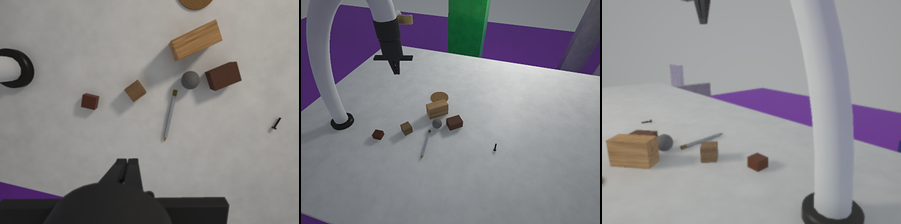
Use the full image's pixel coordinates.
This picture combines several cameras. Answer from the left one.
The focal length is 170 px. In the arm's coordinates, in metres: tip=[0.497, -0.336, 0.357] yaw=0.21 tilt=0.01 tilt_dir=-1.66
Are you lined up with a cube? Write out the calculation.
Cube: pixel (135, 90)
Where the gripper would land: (142, 97)
Offset right in the image ~ -0.015 m
Offset up in the image ~ 0.022 m
Image right, in the arm's axes = (cos(yaw), sin(yaw)) = (cos(0.21), sin(0.21)) = (0.978, 0.208)
Image up, in the arm's axes = (-sin(yaw), cos(yaw)) = (-0.208, 0.978)
Move = offset right * image right + offset up * image up = -0.015 * (0.978, 0.208) + 0.022 * (-0.208, 0.978) = (-0.019, 0.018) m
Target = tip + move = (0.497, -0.336) + (-0.019, 0.018) = (0.478, -0.318) m
Distance to move = sqrt((-0.019)**2 + 0.018**2) = 0.026 m
Lined up (within 0.02 m)? 0.026 >= 0.02, so no
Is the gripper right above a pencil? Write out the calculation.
Pencil: pixel (170, 114)
Where the gripper would land: (142, 97)
Offset right in the image ~ 0.069 m
Offset up in the image ~ -0.043 m
Image right, in the arm's axes = (cos(yaw), sin(yaw)) = (cos(0.21), sin(0.21)) = (0.978, 0.208)
Image up, in the arm's axes = (-sin(yaw), cos(yaw)) = (-0.208, 0.978)
Move = offset right * image right + offset up * image up = 0.069 * (0.978, 0.208) + (-0.043) * (-0.208, 0.978) = (0.076, -0.028) m
Target = tip + move = (0.497, -0.336) + (0.076, -0.028) = (0.573, -0.364) m
Distance to move = sqrt(0.076**2 + (-0.028)**2) = 0.081 m
Lined up (within 0.02 m)? 0.081 >= 0.02, so no
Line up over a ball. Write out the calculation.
Ball: pixel (190, 79)
Where the gripper would land: (142, 97)
Offset right in the image ~ 0.108 m
Offset up in the image ~ 0.045 m
Image right, in the arm's axes = (cos(yaw), sin(yaw)) = (cos(0.21), sin(0.21)) = (0.978, 0.208)
Image up, in the arm's axes = (-sin(yaw), cos(yaw)) = (-0.208, 0.978)
Move = offset right * image right + offset up * image up = 0.108 * (0.978, 0.208) + 0.045 * (-0.208, 0.978) = (0.096, 0.066) m
Target = tip + move = (0.497, -0.336) + (0.096, 0.066) = (0.593, -0.270) m
Distance to move = sqrt(0.096**2 + 0.066**2) = 0.116 m
Lined up before moving (within 0.02 m)? 0.116 >= 0.02, so no
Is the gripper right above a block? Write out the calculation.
Block: pixel (90, 101)
Where the gripper would land: (142, 97)
Offset right in the image ~ -0.127 m
Offset up in the image ~ -0.006 m
Image right, in the arm's axes = (cos(yaw), sin(yaw)) = (cos(0.21), sin(0.21)) = (0.978, 0.208)
Image up, in the arm's axes = (-sin(yaw), cos(yaw)) = (-0.208, 0.978)
Move = offset right * image right + offset up * image up = -0.127 * (0.978, 0.208) + (-0.006) * (-0.208, 0.978) = (-0.123, -0.032) m
Target = tip + move = (0.497, -0.336) + (-0.123, -0.032) = (0.374, -0.368) m
Distance to move = sqrt((-0.123)**2 + (-0.032)**2) = 0.127 m
Lined up (within 0.02 m)? 0.127 >= 0.02, so no
